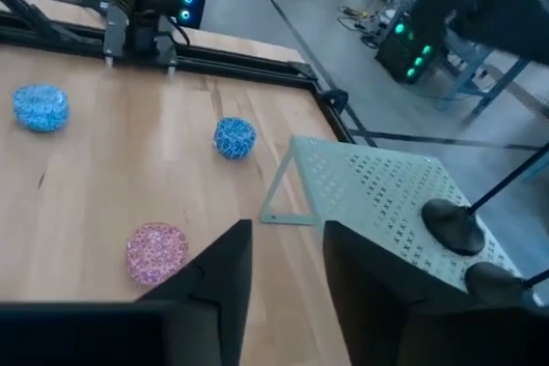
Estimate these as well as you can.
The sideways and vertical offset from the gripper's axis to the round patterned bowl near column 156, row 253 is 11.4 cm to the left and 13.3 cm down.
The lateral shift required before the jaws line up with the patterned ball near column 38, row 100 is 29.2 cm to the left.
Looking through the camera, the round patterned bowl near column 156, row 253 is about 33.4 cm away.
